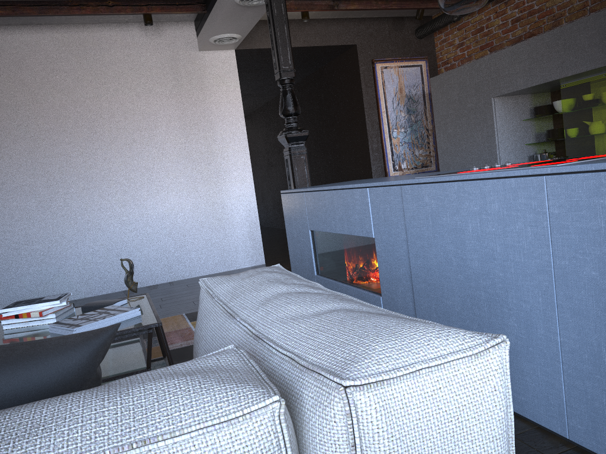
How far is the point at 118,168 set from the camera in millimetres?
5428

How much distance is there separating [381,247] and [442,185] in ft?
2.01

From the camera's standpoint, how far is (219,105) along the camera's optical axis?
576cm

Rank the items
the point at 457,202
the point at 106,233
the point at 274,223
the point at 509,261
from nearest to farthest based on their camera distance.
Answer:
the point at 509,261 → the point at 457,202 → the point at 106,233 → the point at 274,223

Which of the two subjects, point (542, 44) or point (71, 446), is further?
point (542, 44)

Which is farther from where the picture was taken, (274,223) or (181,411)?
(274,223)

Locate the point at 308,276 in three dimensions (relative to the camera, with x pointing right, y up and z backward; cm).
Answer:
(4, -32, -355)

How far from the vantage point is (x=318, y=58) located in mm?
6767

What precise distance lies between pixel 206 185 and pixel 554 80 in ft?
11.5

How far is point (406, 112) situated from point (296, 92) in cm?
242

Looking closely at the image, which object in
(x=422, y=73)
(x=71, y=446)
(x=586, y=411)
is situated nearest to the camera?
(x=71, y=446)

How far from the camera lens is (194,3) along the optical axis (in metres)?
4.98

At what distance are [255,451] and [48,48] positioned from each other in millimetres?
5547

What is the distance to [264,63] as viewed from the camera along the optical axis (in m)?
6.66

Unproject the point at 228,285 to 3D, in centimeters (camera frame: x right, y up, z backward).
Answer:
(-20, -15, -140)

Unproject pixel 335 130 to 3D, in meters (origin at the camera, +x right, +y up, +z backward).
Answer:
(0.45, 1.38, -7.25)

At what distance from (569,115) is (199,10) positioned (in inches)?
138

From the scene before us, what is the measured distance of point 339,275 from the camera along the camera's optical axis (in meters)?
3.09

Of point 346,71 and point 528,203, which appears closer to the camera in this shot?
point 528,203

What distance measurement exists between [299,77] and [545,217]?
6787mm

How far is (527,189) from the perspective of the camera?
5.20 ft

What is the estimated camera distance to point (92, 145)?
5329mm

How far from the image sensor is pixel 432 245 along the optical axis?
2.10 metres
